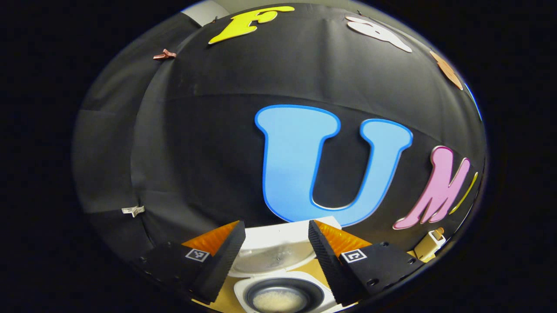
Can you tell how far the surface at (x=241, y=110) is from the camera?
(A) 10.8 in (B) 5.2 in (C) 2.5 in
(A)
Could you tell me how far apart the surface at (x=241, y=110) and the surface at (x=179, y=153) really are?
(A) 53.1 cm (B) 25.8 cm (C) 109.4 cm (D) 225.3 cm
(B)
